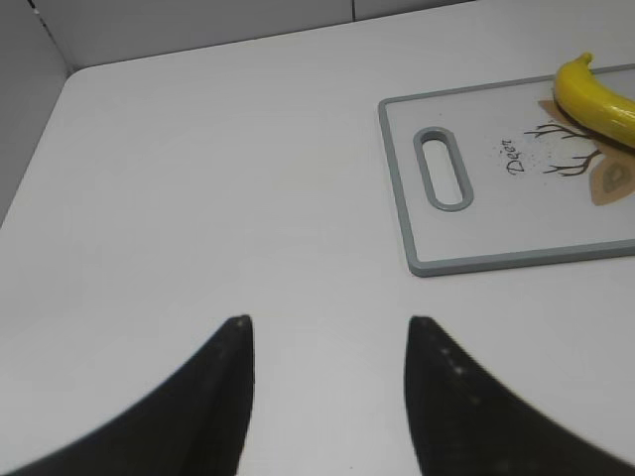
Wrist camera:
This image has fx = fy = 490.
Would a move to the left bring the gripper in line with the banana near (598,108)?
nope
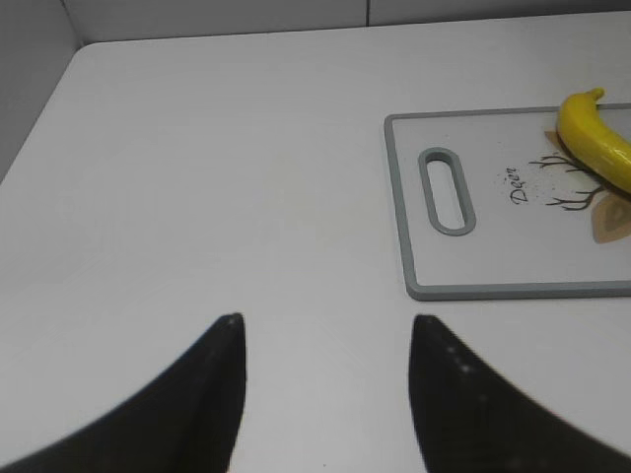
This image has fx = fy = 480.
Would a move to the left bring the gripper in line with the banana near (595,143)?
nope
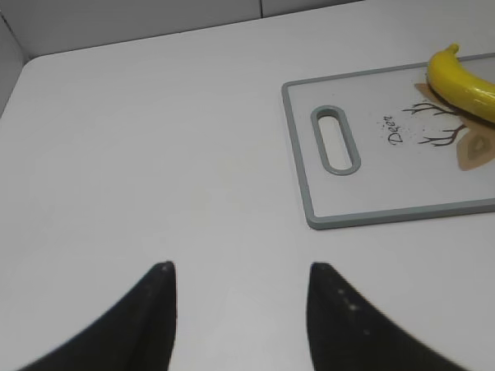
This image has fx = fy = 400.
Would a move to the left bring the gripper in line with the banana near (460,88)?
nope
